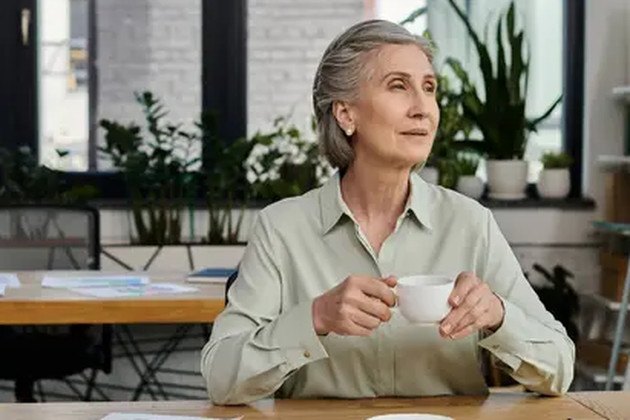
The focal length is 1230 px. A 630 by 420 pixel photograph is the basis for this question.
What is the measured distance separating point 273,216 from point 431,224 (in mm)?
288

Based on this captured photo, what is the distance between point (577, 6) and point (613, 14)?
8.8 inches

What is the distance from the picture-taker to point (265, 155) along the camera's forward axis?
486 centimetres

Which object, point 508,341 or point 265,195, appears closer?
point 508,341

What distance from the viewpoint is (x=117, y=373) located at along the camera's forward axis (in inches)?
199

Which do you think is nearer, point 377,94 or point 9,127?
point 377,94

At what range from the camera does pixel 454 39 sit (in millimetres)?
5267

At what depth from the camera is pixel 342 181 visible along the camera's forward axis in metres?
2.30

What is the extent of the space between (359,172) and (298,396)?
0.43 meters

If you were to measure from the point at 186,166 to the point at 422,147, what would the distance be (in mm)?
2825

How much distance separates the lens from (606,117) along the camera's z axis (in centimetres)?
507

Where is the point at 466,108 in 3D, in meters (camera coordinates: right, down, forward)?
(0.61, -0.41, 4.98)

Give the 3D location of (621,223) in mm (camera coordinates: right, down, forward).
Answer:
(1214, 52, 4885)

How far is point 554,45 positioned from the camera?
17.4 ft

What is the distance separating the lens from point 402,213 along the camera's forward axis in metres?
2.22

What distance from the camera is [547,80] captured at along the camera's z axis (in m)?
5.31

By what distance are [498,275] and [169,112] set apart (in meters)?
3.19

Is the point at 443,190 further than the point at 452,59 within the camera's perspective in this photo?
No

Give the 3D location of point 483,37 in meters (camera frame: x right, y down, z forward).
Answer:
(0.72, -0.73, 5.23)

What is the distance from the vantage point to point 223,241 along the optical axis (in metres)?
4.88

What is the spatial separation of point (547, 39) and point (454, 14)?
423mm
